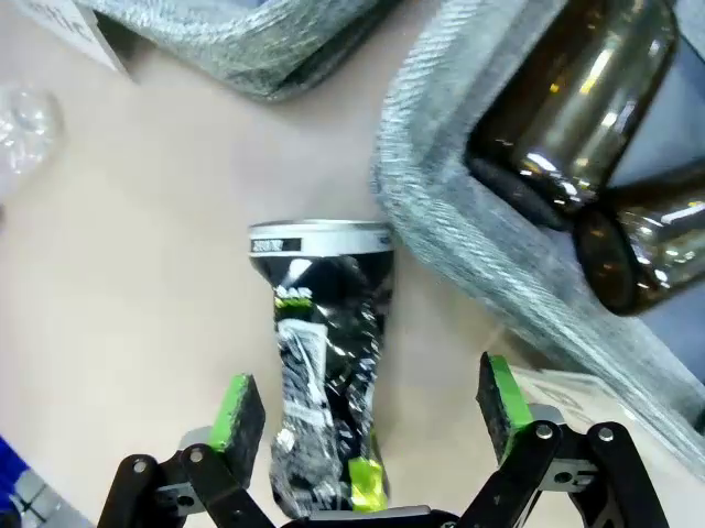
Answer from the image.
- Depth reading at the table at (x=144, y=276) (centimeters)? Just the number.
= 18.3
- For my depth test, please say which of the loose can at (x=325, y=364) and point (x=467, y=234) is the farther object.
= loose can at (x=325, y=364)
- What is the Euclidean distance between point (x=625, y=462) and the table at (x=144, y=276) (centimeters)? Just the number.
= 20.8
